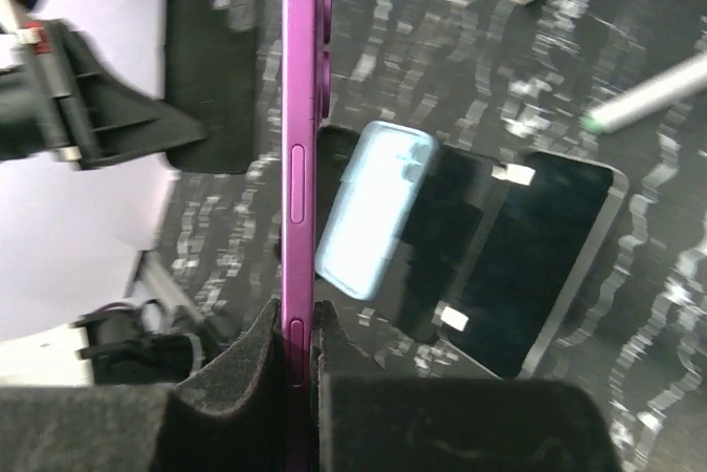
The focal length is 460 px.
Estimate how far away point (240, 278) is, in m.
0.561
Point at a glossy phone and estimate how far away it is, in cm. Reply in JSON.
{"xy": [397, 149], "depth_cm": 39.5}
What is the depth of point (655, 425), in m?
0.237
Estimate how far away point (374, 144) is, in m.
0.416
